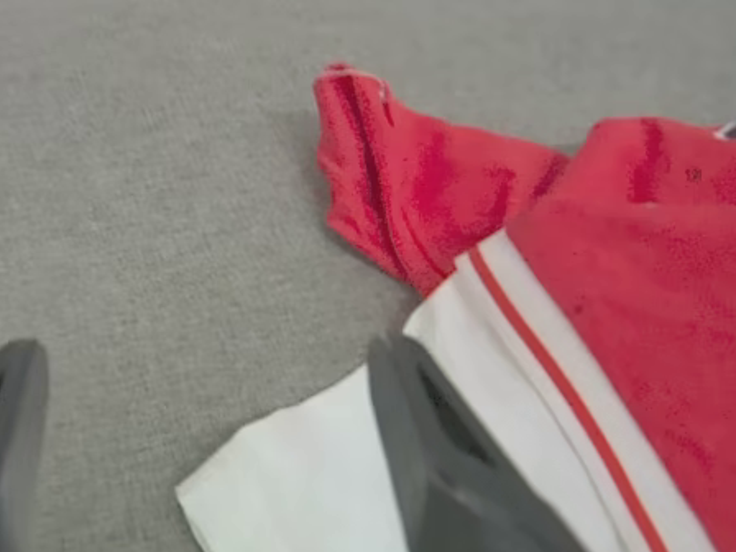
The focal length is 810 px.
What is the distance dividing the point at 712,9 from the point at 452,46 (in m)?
0.129

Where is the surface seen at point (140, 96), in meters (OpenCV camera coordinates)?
(-0.085, -0.068, 0.292)

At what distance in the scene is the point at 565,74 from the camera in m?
0.333

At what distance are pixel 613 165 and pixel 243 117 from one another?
126 millimetres

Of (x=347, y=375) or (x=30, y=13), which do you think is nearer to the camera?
(x=347, y=375)

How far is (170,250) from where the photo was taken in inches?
9.85

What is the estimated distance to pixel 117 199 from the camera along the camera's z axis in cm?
26.0

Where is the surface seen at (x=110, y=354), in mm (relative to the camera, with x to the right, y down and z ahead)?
(-74, 23, 225)

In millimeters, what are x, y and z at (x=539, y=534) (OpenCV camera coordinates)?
(14, 22, 74)

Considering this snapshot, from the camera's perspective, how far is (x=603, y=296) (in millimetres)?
230

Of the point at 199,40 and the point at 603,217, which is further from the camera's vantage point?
the point at 199,40

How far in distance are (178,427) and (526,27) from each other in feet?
0.757

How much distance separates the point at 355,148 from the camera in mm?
273

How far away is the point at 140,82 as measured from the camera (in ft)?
0.974

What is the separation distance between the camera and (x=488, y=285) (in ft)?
0.775

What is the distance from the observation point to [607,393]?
0.222m

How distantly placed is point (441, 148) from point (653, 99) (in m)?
0.100

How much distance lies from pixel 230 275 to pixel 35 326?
6.1 cm

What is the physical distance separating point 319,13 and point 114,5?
87 mm

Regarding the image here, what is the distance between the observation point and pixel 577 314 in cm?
22.9
